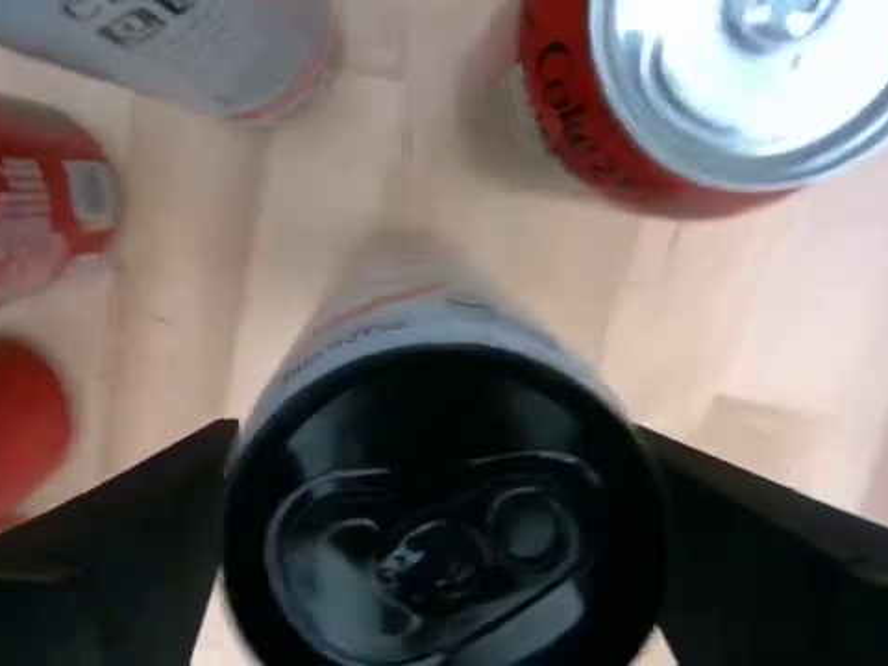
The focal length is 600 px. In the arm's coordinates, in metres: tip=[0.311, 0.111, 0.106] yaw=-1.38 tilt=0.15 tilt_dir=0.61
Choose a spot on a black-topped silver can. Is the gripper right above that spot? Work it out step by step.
Black-topped silver can: pixel (439, 509)
Where the gripper would land: (422, 438)
Error right in the picture ≈ 0.001 m
Error up in the picture ≈ 0.005 m (measured in the arm's xy plane; from this camera angle, the point appears below the landing spot)
Picture right, in the arm's axes = (cos(yaw), sin(yaw)) = (cos(-1.38), sin(-1.38)) = (0.190, -0.982)
Picture up, in the arm's axes = (-sin(yaw), cos(yaw)) = (0.982, 0.190)
Move = error right · picture right + error up · picture up = 0.001 · (0.190, -0.982) + 0.005 · (0.982, 0.190) = (0.005, 0.000) m
New position = tip + move = (0.311, 0.111) + (0.005, 0.000) = (0.316, 0.111) m
Distance to move = √(0.005² + 0.000²) = 0.005 m
Lined up (within 0.02 m)? 0.005 < 0.02, so yes
